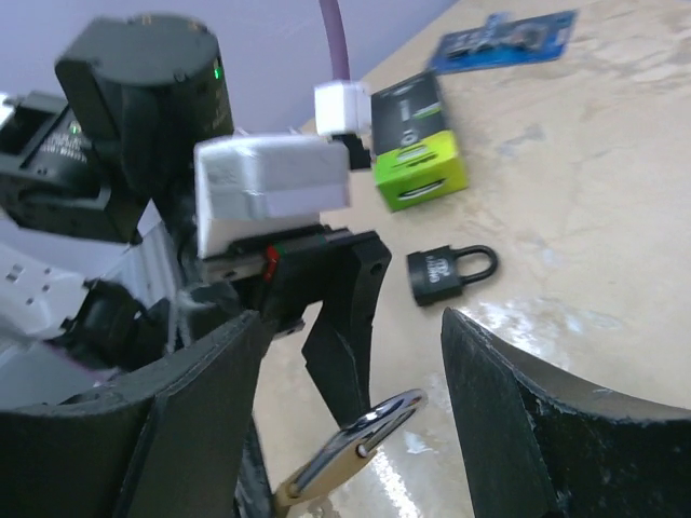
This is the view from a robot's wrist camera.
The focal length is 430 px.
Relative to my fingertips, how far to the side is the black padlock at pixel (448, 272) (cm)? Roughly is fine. 9 centimeters to the right
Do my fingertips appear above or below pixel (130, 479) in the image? above
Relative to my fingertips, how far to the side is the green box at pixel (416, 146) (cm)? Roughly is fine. 7 centimeters to the right
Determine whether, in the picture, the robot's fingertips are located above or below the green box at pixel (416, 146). below
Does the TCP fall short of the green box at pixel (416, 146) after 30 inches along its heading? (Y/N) N
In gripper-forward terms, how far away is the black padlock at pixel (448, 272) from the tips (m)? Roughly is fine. 0.18 meters
